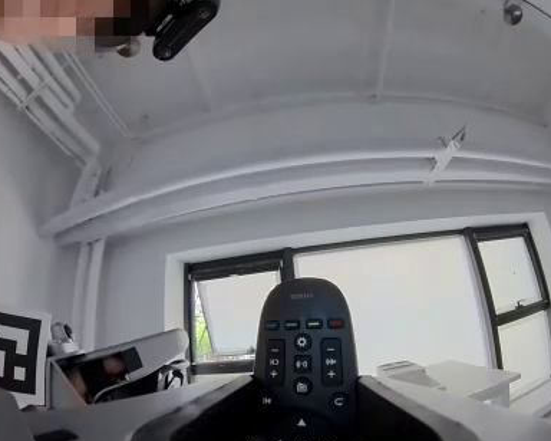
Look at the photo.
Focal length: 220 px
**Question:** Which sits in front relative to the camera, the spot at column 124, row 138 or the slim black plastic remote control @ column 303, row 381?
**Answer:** It's the slim black plastic remote control @ column 303, row 381.

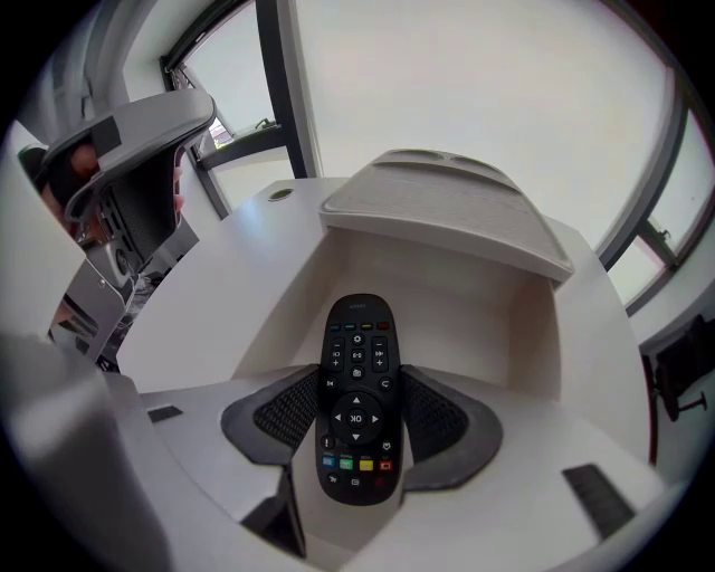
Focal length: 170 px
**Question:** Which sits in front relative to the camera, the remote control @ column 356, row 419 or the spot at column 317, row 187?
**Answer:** It's the remote control @ column 356, row 419.

